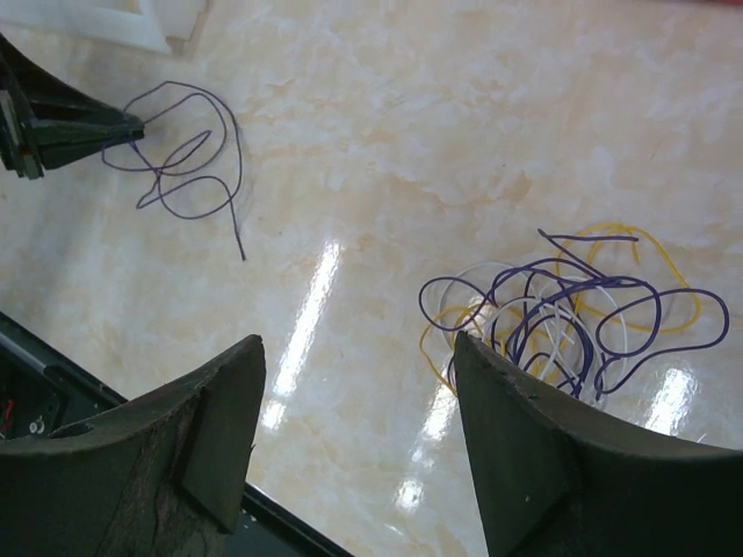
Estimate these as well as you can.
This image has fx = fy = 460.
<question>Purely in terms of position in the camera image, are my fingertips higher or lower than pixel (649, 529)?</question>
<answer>Higher.</answer>
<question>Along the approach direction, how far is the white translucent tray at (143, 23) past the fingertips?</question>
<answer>Approximately 34.8 centimeters.</answer>
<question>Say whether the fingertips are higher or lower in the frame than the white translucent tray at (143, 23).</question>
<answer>Lower.</answer>
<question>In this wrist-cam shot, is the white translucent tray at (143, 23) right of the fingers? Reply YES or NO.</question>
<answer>NO.</answer>
